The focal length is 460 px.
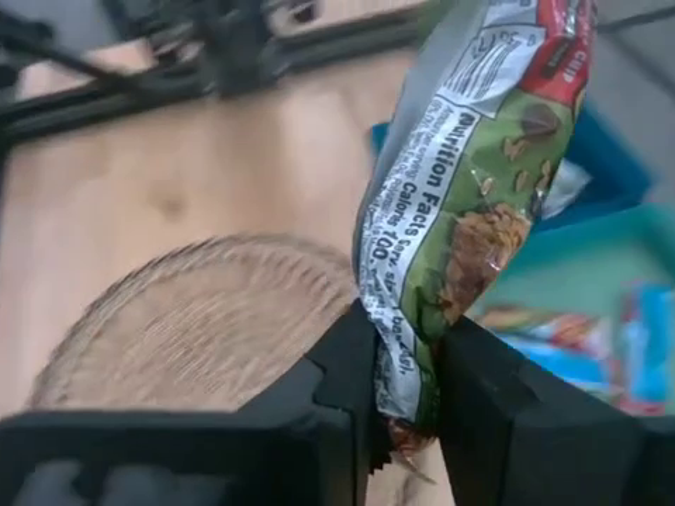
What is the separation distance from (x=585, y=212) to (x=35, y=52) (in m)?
0.68

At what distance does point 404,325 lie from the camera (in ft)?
0.27

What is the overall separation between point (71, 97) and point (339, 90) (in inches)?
15.43

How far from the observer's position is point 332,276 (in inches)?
19.11

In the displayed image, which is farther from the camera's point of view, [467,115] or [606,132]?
[606,132]

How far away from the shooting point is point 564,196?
510 millimetres

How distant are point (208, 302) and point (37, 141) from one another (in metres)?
0.40

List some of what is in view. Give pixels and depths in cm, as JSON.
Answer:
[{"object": "granola bar", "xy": [477, 183], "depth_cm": 8.1}]

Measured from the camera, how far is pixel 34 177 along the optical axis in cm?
61.7

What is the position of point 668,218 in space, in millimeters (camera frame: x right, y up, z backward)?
(326, 34, -433)

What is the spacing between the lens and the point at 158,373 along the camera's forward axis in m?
0.44

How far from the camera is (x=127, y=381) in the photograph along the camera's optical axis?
1.423ft

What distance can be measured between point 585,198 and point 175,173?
508 millimetres

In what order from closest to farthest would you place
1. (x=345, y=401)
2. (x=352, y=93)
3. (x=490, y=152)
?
1. (x=345, y=401)
2. (x=490, y=152)
3. (x=352, y=93)

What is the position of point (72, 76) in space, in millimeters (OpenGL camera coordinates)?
(-398, 265, -695)

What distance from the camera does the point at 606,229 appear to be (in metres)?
0.45

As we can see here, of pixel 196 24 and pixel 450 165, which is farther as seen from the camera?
pixel 196 24

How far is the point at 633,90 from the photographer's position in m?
1.43
